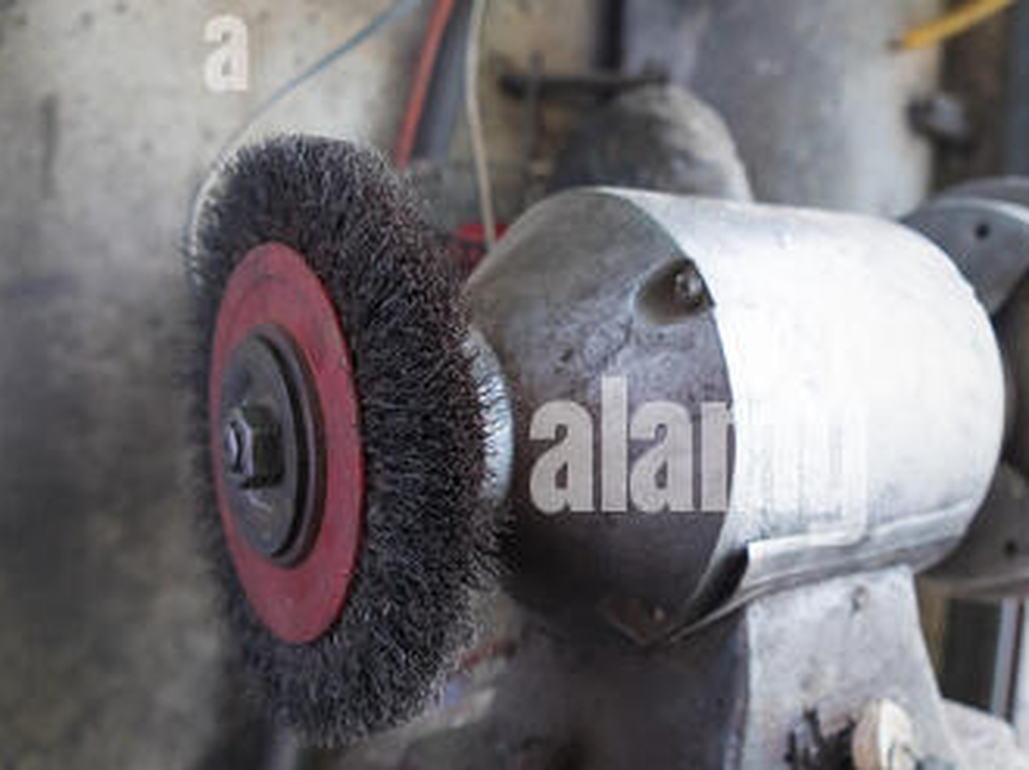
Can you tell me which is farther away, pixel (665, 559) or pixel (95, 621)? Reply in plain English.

The more distant is pixel (95, 621).

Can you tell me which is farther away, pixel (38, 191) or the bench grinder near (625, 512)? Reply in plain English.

The more distant is pixel (38, 191).

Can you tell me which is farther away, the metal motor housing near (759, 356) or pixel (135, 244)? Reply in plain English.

The more distant is pixel (135, 244).

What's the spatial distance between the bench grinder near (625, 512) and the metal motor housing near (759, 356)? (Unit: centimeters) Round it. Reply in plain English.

I get 7 centimetres.

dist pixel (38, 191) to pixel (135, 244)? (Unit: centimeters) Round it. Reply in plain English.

It's about 5 centimetres.

